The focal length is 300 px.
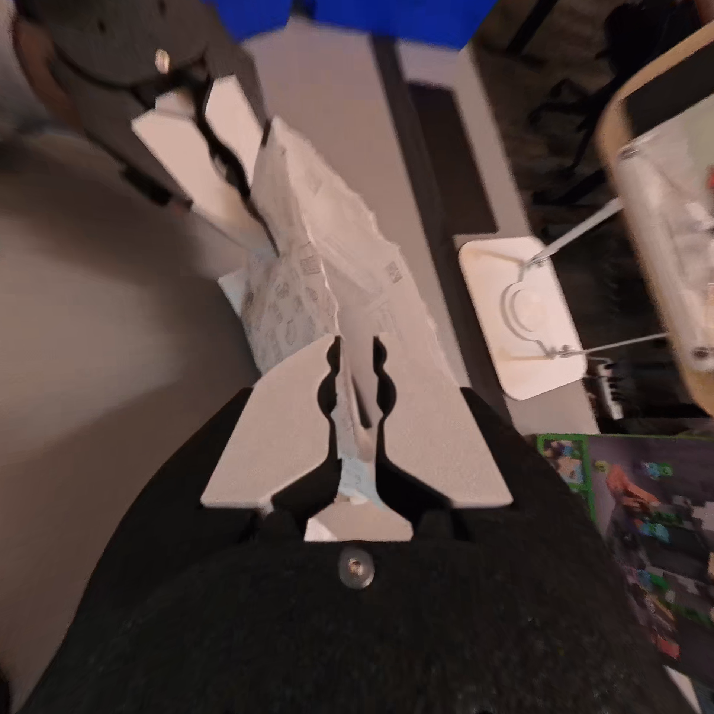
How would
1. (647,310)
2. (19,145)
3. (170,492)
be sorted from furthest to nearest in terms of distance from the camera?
(647,310), (19,145), (170,492)

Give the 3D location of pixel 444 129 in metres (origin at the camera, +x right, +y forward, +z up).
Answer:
(0.132, 0.454, 0.344)

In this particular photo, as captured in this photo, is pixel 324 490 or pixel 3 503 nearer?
pixel 324 490

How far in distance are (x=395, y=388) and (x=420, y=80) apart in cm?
57.1

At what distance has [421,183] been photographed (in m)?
0.416

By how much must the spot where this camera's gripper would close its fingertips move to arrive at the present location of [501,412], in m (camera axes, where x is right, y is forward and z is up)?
(0.184, 0.236, -0.079)

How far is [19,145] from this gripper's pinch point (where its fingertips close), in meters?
0.367

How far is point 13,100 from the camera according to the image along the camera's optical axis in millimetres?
184

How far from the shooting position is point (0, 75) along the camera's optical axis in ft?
0.565

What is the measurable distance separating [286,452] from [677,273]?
35.1 cm

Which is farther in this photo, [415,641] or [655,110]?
[655,110]

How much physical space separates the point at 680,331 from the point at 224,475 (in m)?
0.364

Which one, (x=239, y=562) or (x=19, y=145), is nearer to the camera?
(x=239, y=562)

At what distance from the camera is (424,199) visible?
1.348 ft

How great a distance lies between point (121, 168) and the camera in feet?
0.943

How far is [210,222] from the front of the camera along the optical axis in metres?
0.178

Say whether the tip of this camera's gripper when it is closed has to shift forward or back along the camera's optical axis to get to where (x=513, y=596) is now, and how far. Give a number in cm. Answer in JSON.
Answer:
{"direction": "back", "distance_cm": 9.8}

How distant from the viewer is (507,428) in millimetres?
80

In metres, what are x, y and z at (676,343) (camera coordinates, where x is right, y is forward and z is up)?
(0.281, 0.264, 0.012)

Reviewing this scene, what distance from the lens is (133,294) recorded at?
269mm

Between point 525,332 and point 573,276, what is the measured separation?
157.7 cm

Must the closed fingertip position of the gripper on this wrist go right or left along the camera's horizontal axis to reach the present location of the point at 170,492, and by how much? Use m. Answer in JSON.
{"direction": "left", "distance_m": 0.040}

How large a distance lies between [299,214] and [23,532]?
294mm

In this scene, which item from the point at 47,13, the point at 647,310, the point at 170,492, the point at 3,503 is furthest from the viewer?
the point at 647,310

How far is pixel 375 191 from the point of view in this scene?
0.386m

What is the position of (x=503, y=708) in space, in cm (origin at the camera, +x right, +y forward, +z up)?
(1.8, 3.7, -4.3)

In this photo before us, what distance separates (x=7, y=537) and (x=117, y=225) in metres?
0.258
